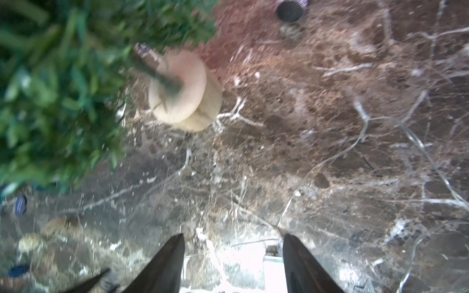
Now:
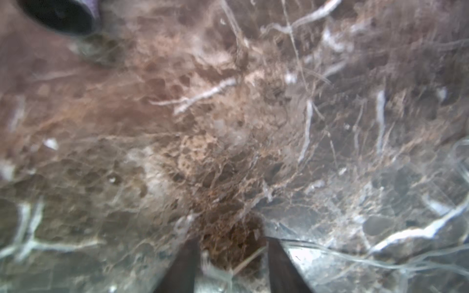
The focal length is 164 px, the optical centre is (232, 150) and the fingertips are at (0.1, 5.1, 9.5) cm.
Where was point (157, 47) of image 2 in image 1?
[327, 35]
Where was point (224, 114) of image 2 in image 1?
[354, 84]
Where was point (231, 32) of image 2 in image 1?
[383, 33]
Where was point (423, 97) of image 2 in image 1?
out of view
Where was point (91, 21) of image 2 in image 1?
[301, 15]
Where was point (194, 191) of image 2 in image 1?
[318, 119]
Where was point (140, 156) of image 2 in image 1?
[296, 93]
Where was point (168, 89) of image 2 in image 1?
[325, 61]
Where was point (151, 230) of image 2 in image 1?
[288, 130]
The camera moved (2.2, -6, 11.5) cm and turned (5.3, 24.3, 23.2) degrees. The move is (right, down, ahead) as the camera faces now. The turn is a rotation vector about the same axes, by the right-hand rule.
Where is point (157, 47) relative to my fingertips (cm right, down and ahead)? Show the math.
In image 1: (327, 35)
Lens distortion: small, but non-square pixels can throw off triangulation
Depth ≈ 11.8 cm
Right of the camera ≈ -5.4 cm
Down from the camera ≈ -6.9 cm
Offset = (right, down, depth) - fingertips = (-5.4, -6.9, 11.8) - (0.1, 5.1, 9.5) = (-5.5, -12.0, 2.3) cm
If I closed now, would that point be between the fingertips? no
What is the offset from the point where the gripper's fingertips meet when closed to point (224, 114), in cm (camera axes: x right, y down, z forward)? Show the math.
In image 1: (354, 84)
Lens distortion: small, but non-square pixels can throw off triangulation
Depth ≈ 11.3 cm
Right of the camera ≈ -0.5 cm
Down from the camera ≈ -2.3 cm
Offset = (right, down, depth) - fingertips = (-0.5, -2.3, 11.3) - (0.1, 5.1, 9.5) = (-0.6, -7.4, 1.8) cm
If I closed now, would that point be between the fingertips? no
